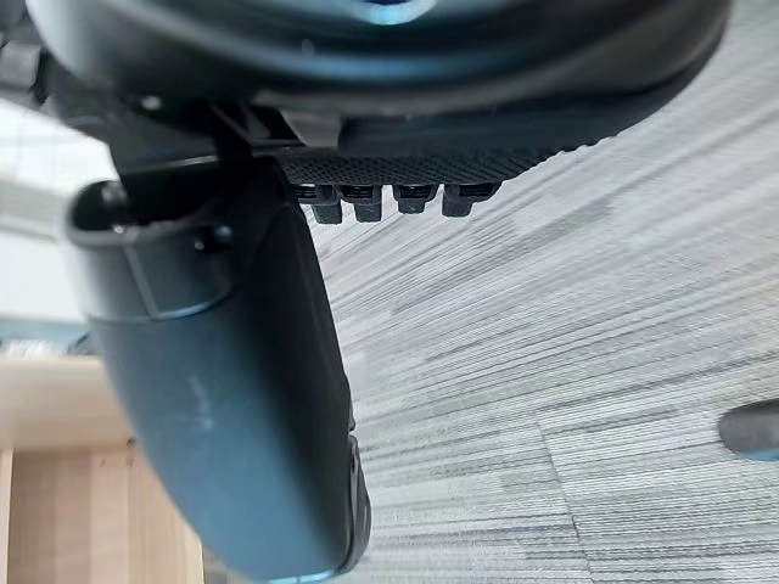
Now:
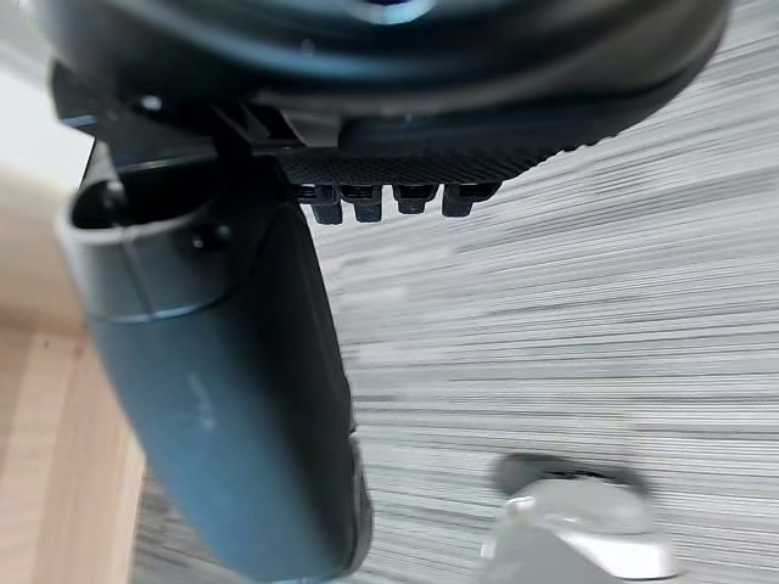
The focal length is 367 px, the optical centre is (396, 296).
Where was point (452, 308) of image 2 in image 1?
[408, 362]
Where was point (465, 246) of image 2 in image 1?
[408, 308]
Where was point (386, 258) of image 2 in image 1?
[352, 329]
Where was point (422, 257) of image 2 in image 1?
[379, 323]
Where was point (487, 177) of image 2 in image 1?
on the gripper
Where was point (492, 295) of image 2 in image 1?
[434, 345]
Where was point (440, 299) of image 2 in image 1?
[398, 357]
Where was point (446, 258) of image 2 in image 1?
[396, 321]
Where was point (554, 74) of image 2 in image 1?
on the gripper
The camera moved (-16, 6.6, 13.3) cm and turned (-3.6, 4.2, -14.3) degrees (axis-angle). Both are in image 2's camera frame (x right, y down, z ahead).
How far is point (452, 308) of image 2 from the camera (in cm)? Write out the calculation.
In image 1: (408, 362)
Lens distortion: small
With the camera's turn undone = (408, 362) rotated by (3.6, -4.2, 14.3) degrees = (368, 336)
Parallax in x = 368 - 452 = -84 px
Pixels from centre = 368 - 396 = -28 px
Depth = (focal length * move right - pixels from centre * move ahead) / parallax = (367 * (-16) - (-28) * 13.3) / (-84) = (-5872 - (-372.4)) / (-84) = -5499.6 / (-84) = 65.5 cm
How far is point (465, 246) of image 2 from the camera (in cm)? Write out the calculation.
In image 1: (408, 308)
Lens distortion: small
With the camera's turn undone = (408, 308) rotated by (3.6, -4.2, 14.3) degrees = (381, 284)
Parallax in x = 381 - 465 = -84 px
Pixels from centre = 381 - 396 = -15 px
Depth = (focal length * move right - pixels from centre * move ahead) / parallax = (367 * (-16) - (-15) * 13.3) / (-84) = (-5872 - (-199.5)) / (-84) = -5672.5 / (-84) = 67.5 cm
